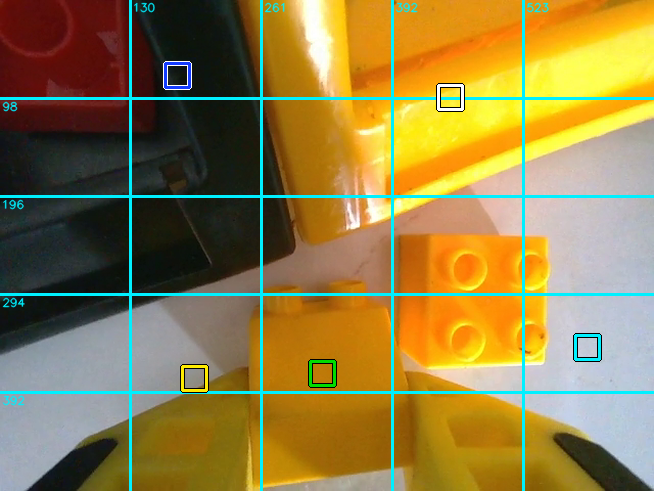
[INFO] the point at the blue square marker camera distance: 4.4cm
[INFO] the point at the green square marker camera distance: 8.0cm
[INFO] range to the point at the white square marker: 6.4cm
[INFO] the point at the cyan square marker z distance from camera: 12.1cm
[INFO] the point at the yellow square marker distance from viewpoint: 10.2cm
